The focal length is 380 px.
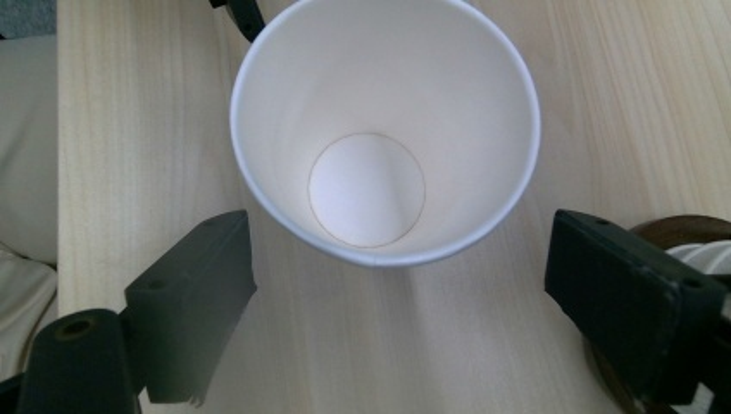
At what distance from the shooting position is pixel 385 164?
0.186 metres

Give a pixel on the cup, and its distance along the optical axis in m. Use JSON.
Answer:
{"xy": [380, 130], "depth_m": 0.180}

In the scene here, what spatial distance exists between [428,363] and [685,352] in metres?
0.120

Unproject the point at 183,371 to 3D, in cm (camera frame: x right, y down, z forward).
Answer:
(-3.3, 3.0, 6.8)

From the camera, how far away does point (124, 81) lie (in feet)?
0.623

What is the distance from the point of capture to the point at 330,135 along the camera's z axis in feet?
0.571

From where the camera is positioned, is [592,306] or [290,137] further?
[290,137]

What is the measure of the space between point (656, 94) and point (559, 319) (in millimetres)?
136

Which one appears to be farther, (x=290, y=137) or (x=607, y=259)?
(x=290, y=137)

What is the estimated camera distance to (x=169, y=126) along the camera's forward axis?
0.186 meters

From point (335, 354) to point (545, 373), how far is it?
0.098m

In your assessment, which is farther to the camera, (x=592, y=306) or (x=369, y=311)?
(x=369, y=311)

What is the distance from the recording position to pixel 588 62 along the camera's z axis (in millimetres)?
205

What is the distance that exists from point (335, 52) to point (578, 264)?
0.095 metres

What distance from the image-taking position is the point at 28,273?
0.273 metres

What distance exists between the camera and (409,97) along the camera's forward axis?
5.82 inches

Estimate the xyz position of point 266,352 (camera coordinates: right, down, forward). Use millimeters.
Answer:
(-45, 66, 169)

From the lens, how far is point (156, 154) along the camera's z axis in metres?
0.183
